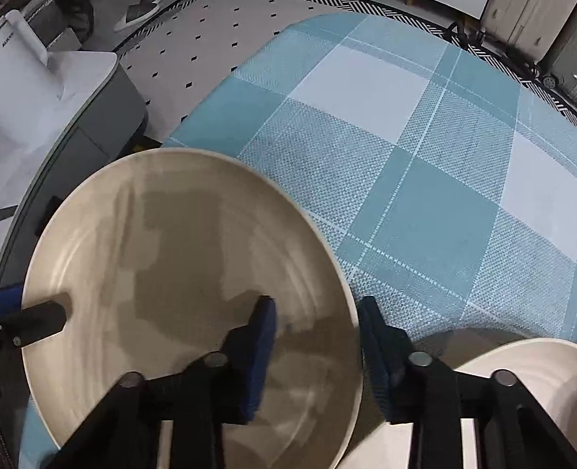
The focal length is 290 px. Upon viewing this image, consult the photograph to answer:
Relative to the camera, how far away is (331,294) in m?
0.111

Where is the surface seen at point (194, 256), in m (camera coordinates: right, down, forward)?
(-0.047, 0.011, 0.140)

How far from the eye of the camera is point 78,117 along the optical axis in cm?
33.3

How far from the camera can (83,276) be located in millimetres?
140

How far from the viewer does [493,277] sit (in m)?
0.123

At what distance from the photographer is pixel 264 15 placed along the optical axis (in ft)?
2.911

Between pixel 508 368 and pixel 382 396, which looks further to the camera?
pixel 508 368

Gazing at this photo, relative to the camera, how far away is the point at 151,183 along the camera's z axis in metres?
0.141

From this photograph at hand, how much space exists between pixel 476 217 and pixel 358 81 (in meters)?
0.114

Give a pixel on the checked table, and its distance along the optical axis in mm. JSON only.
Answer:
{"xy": [420, 172], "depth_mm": 145}

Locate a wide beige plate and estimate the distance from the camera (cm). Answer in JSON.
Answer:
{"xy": [188, 285], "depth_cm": 13.7}

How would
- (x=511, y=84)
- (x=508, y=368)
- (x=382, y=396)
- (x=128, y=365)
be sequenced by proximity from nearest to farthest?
(x=382, y=396) < (x=508, y=368) < (x=128, y=365) < (x=511, y=84)

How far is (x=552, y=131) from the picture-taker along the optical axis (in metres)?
0.146

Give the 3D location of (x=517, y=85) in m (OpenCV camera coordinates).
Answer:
(0.188, -0.127, 0.161)

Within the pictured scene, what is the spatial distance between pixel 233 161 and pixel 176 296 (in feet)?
0.237

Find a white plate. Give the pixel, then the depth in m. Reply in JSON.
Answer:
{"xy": [538, 385], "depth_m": 0.100}

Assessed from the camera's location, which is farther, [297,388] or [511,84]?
[511,84]

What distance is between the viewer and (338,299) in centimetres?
10.8

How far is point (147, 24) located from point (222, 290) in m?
1.505

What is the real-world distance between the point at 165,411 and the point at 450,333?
0.410ft
